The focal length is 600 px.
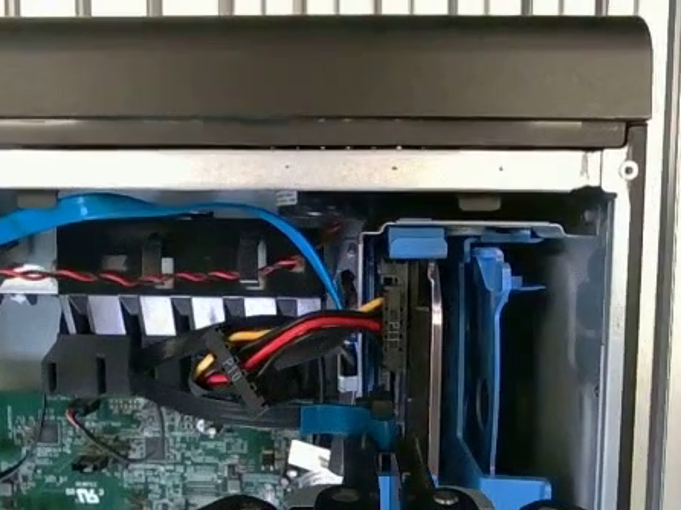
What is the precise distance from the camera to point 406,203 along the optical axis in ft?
0.596

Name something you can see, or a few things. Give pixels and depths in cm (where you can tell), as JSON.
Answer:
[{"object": "blue cable", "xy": [156, 213]}, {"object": "disk", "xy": [409, 358], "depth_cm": 18.0}]

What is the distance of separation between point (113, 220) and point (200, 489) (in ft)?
0.545

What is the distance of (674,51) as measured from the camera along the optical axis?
0.331 m

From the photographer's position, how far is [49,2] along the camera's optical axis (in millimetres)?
337

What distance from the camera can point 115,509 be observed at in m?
0.320

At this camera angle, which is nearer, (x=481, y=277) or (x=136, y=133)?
(x=136, y=133)

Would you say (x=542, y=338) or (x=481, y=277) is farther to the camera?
(x=542, y=338)

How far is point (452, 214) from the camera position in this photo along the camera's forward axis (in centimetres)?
17.7

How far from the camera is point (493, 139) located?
0.525 ft

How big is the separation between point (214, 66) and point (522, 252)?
0.121 meters

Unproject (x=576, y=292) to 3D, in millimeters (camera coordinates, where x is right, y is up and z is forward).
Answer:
(79, -13, 201)

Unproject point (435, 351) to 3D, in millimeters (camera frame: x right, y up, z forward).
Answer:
(29, -29, 181)

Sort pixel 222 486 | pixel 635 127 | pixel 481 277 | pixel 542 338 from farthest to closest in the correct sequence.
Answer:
pixel 222 486 > pixel 542 338 > pixel 481 277 > pixel 635 127

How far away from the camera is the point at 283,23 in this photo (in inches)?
6.42

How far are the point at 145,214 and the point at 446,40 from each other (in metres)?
0.097

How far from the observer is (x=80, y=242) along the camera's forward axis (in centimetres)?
23.2

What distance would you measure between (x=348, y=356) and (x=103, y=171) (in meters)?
0.114
